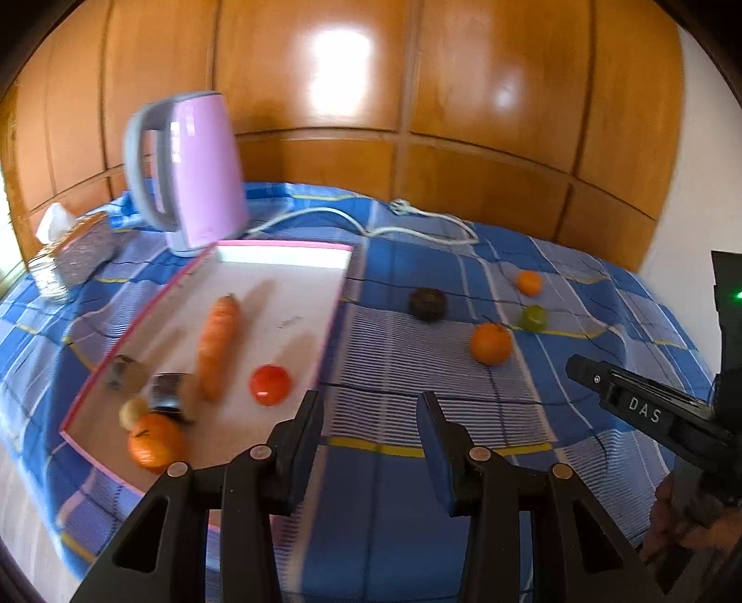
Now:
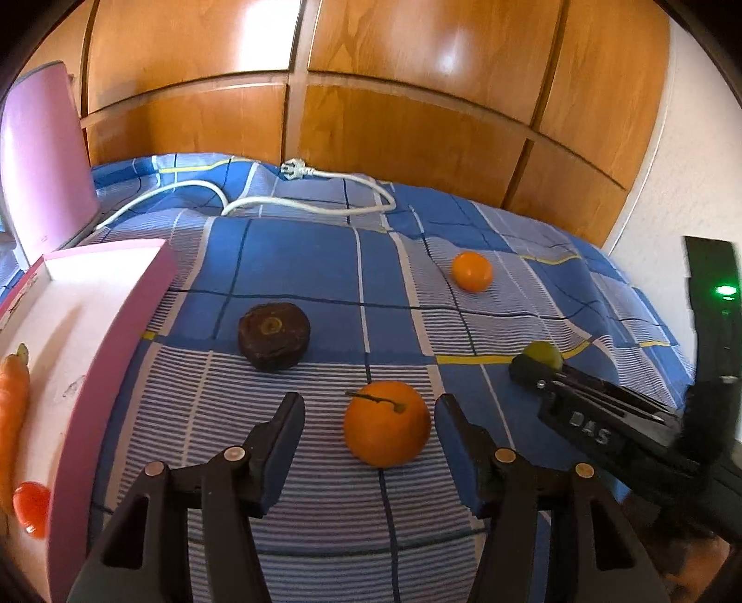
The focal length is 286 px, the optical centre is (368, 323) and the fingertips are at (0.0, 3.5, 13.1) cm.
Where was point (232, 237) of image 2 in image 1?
[382, 251]
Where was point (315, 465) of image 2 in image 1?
[456, 362]
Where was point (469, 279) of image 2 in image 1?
[527, 288]
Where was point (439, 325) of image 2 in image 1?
[511, 311]
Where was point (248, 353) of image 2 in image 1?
[416, 310]
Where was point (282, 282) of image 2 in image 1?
[423, 280]
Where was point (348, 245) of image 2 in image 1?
[455, 263]
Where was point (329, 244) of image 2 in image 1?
[444, 262]
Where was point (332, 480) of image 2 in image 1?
[465, 369]
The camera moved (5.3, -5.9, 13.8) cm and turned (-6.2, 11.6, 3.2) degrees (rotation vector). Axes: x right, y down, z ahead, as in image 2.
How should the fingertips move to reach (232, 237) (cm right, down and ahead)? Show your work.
Same point in image 1: (382, 251)
Lens distortion: too large to triangulate
Depth ≈ 20.8 cm
Right of the camera ≈ -11.2 cm
Down from the camera ≈ -7.1 cm
From the fingertips = (right, down, depth) - fingertips = (-11.2, -7.1, 20.8) - (0.0, 3.5, 13.1) = (-11.2, -10.6, 7.7) cm
Would the fingertips close on that exact spot? no
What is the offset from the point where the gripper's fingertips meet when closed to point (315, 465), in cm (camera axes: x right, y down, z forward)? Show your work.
Same point in image 1: (456, 362)
Lens distortion: too large to triangulate
Depth ≈ 11.6 cm
Right of the camera ≈ -2.4 cm
Down from the camera ≈ 6.4 cm
From the fingertips = (right, down, depth) - fingertips = (-2.4, 6.4, 11.6) - (0.0, 3.5, 13.1) = (-2.4, 2.9, -1.5) cm
Would the fingertips close on that exact spot? no
